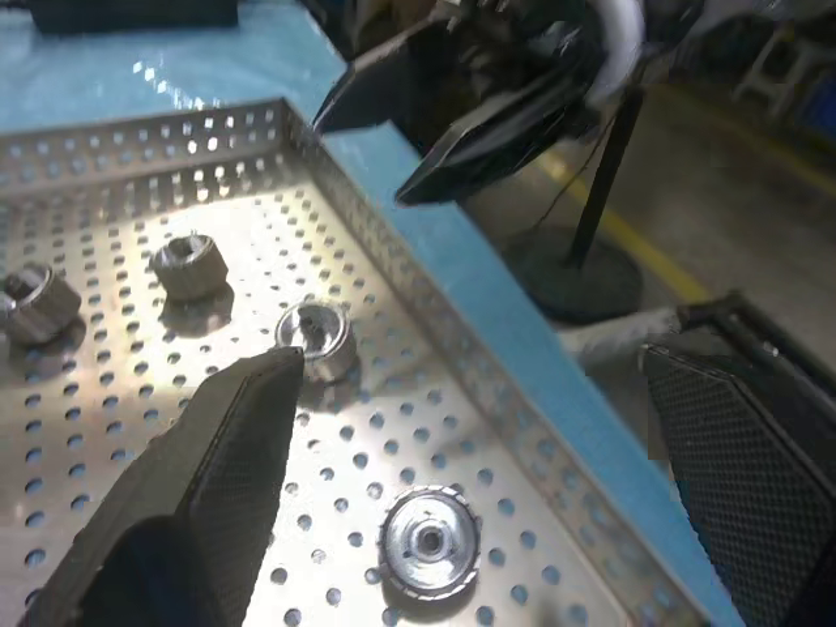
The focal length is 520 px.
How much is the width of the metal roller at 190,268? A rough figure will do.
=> 0.03 m
